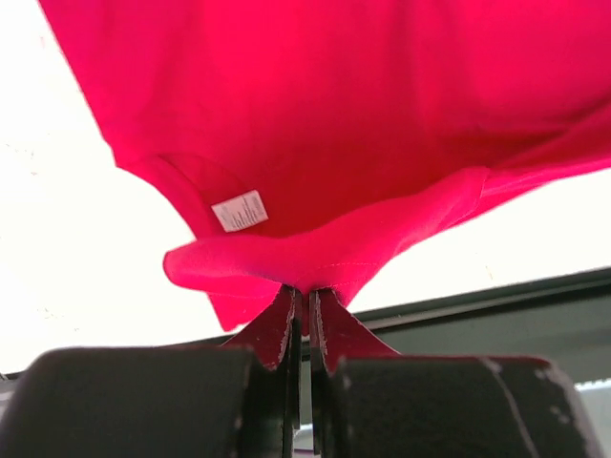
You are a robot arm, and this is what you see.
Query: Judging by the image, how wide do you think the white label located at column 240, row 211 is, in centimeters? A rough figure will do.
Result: 3 cm
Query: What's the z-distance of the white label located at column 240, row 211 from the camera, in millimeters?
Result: 303 mm
